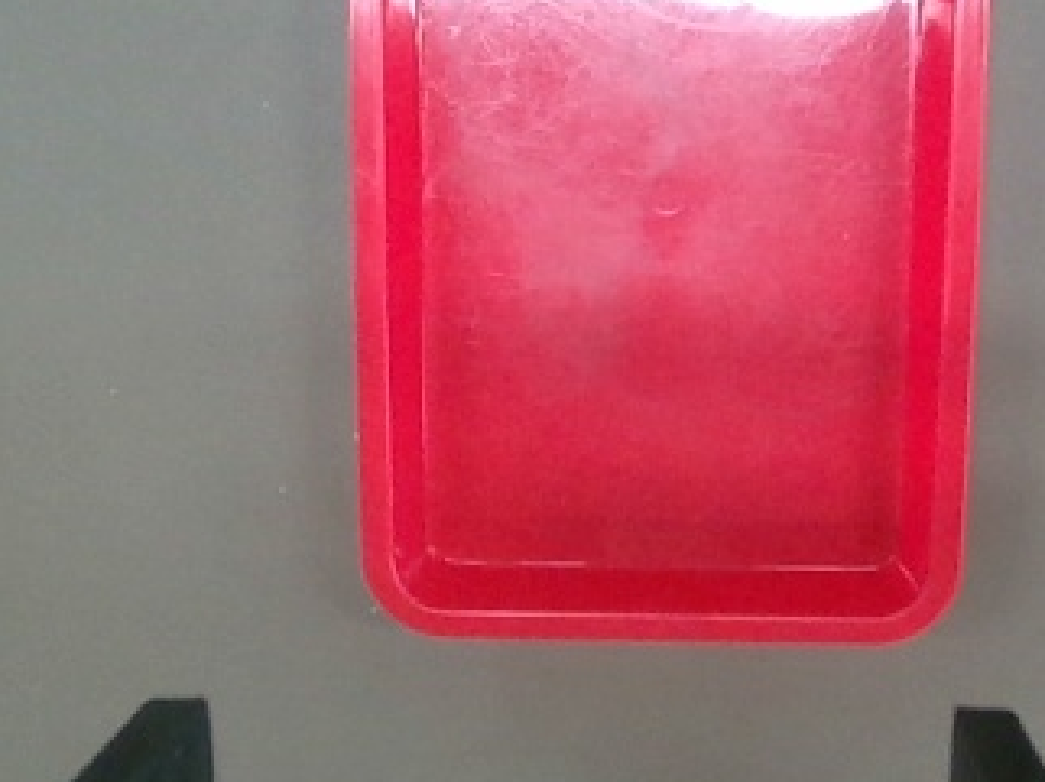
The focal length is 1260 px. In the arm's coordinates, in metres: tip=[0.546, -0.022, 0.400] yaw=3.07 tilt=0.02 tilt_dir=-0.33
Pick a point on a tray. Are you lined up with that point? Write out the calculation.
Tray: at (663, 257)
Going straight down, the gripper lands at: (660, 311)
Offset right in the picture ≈ 0.002 m
Offset up in the picture ≈ 0.024 m
Picture right, in the arm's axes = (cos(yaw), sin(yaw)) = (cos(3.07), sin(3.07)) = (-0.997, 0.072)
Picture up, in the arm's axes = (-sin(yaw), cos(yaw)) = (-0.072, -0.997)
Move = offset right × picture right + offset up × picture up = 0.002 × (-0.997, 0.072) + 0.024 × (-0.072, -0.997) = (-0.004, -0.024) m
New position = tip + move = (0.546, -0.022) + (-0.004, -0.024) = (0.542, -0.046) m
Length of the move = √((-0.004)² + (-0.024)²) = 0.024 m
Lined up (within 0.02 m)? 0.024 ≥ 0.02, so no
